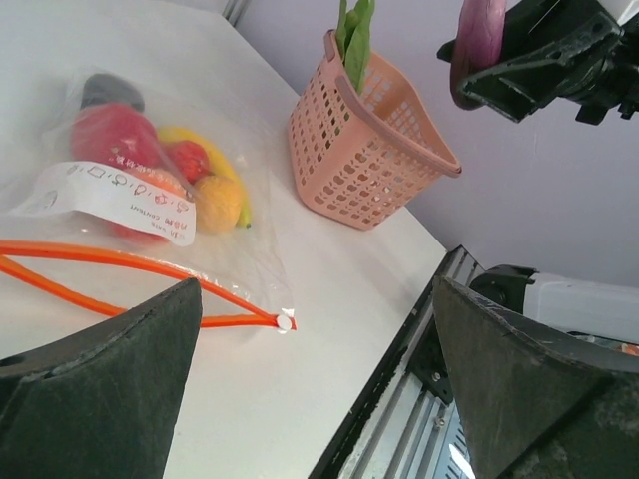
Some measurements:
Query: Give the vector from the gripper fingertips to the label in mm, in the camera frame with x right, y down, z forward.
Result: -162, -56, 134
